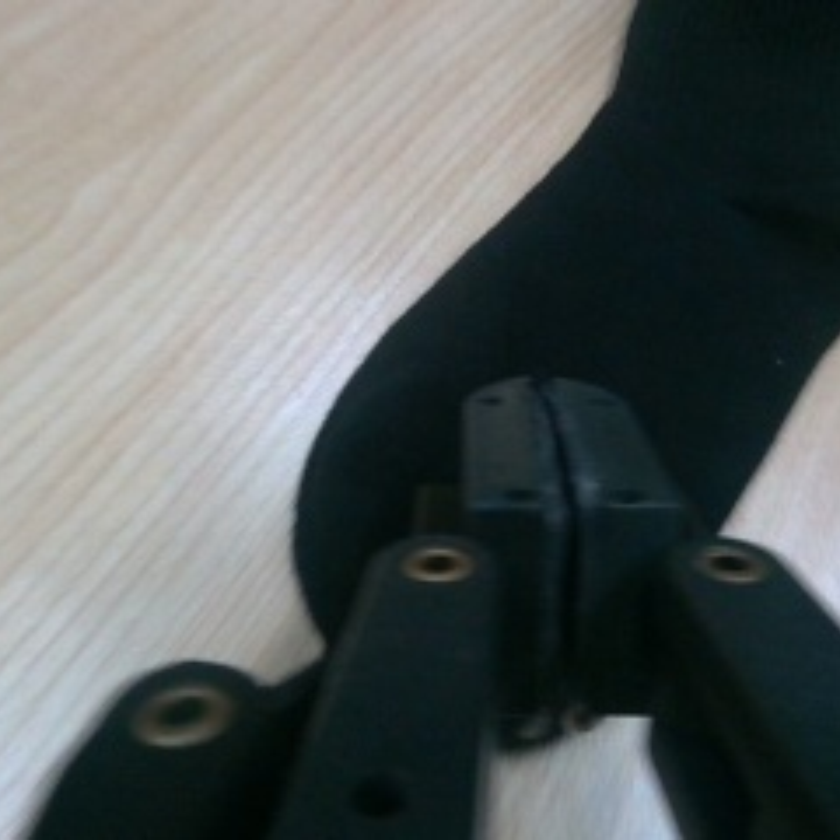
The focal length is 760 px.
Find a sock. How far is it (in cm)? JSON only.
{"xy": [673, 225], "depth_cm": 18.7}
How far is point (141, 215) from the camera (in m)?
0.179
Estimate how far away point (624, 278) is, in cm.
17.7
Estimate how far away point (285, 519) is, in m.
0.137
